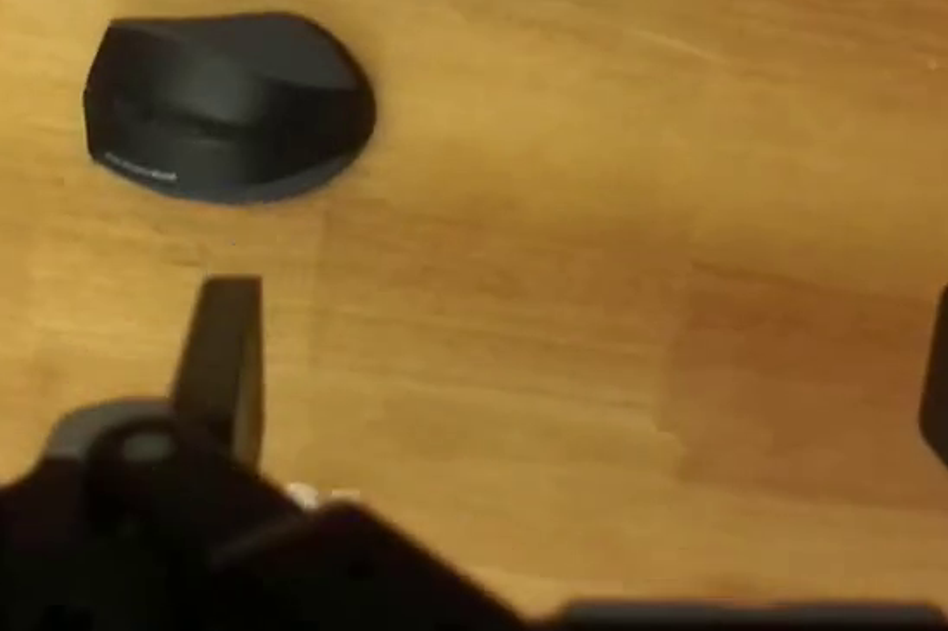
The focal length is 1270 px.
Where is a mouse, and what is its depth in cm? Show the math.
Location: (227, 95)
Endpoints: (86, 116), (374, 101)
Span in the image = √((374 − 86)² + (116 − 101)²) = 288 px
True span ≈ 10.1 cm
Depth = focal length × true span / span in the image = 1270 × 10.1 / 288 = 44.5 cm
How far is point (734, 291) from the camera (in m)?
0.496
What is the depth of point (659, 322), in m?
0.500
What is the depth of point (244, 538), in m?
0.097
